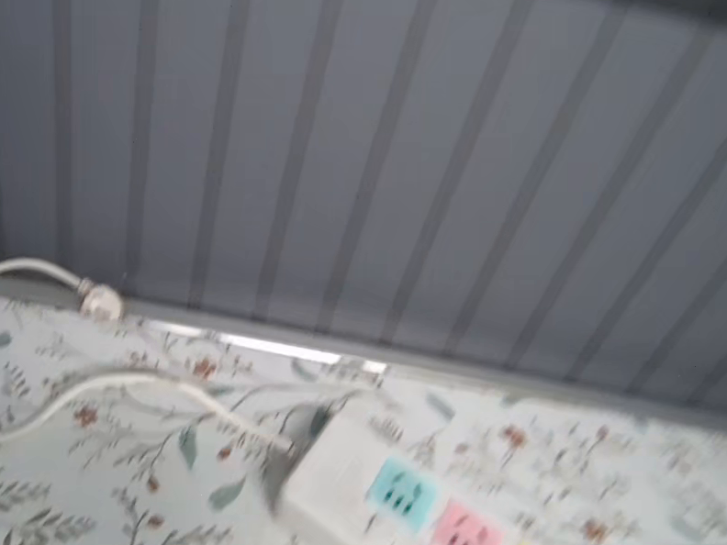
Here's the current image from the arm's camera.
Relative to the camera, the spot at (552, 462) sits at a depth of 49.0 cm.
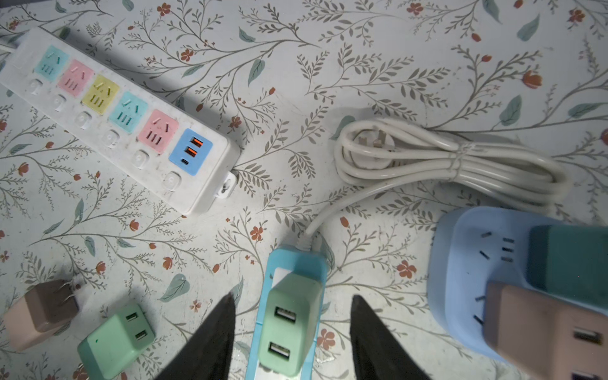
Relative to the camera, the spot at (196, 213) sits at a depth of 20.0 cm.
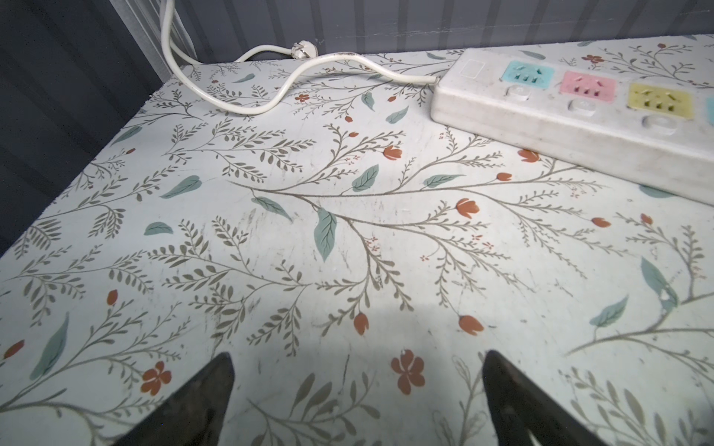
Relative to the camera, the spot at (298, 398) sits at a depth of 11.9 cm.
